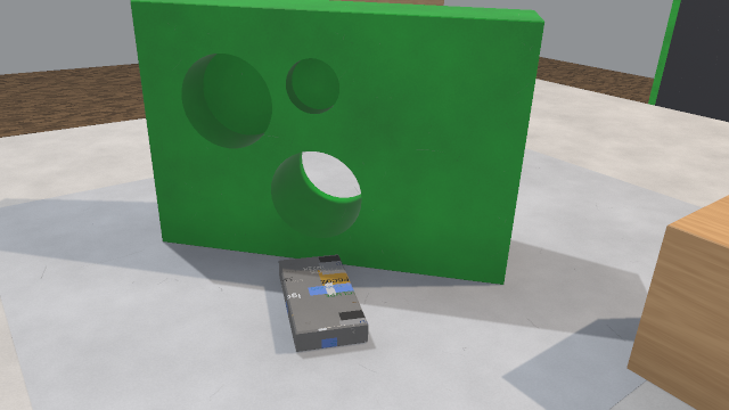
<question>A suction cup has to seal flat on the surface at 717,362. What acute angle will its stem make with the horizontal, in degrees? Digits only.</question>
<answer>0</answer>
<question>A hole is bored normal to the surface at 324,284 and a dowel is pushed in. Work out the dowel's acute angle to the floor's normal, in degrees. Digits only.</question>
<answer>0</answer>
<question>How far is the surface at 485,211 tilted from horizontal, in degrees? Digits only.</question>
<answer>90</answer>
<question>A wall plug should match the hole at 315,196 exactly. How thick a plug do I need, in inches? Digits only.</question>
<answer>2.1</answer>
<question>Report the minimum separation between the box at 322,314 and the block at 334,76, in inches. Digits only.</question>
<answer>0.3</answer>
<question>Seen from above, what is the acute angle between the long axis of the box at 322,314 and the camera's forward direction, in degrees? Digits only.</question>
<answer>15</answer>
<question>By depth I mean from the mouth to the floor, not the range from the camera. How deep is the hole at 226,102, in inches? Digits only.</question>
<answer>1.1</answer>
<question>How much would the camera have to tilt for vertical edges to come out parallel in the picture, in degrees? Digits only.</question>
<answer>24</answer>
